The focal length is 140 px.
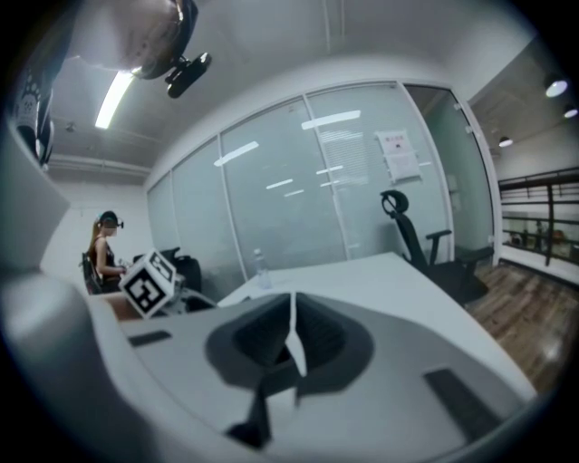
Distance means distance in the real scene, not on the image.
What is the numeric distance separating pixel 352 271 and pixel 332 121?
128.1cm

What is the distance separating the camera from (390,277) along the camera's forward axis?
504mm

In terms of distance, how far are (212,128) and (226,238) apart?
59.44 inches

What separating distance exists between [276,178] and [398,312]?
1.267 m

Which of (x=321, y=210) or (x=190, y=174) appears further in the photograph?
(x=190, y=174)

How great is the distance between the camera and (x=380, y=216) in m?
1.009

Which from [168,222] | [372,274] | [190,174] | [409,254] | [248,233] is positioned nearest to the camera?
[372,274]

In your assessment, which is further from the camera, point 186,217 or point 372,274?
point 186,217

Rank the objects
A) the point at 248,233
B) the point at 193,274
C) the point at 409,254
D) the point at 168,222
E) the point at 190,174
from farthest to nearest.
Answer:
1. the point at 168,222
2. the point at 190,174
3. the point at 248,233
4. the point at 409,254
5. the point at 193,274

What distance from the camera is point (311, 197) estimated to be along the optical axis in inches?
45.62

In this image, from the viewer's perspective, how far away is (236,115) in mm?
1308

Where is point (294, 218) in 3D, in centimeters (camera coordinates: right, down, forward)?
(4.1, -11.5, 122.5)

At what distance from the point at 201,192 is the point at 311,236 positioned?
1.472 metres

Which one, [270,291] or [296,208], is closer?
[270,291]

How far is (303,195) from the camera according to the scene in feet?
3.863

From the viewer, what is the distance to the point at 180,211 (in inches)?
67.32

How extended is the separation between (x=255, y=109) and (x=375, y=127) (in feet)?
4.273

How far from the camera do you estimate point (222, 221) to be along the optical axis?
1.474 m

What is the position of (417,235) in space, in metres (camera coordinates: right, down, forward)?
(1.113, 0.040, 0.923)

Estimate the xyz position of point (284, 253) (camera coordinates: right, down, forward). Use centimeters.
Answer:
(-4.3, 20.8, 128.8)

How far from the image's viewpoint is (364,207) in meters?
1.039

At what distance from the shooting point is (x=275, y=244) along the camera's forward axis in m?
1.306

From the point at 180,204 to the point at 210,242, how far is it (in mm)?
840
